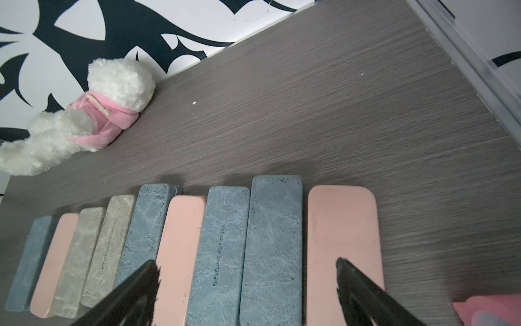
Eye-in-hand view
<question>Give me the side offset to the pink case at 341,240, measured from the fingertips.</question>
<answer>Right 9.0 cm</answer>
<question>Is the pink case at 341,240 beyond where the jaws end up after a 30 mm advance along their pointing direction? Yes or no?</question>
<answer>Yes</answer>
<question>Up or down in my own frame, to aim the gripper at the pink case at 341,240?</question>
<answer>Down</answer>
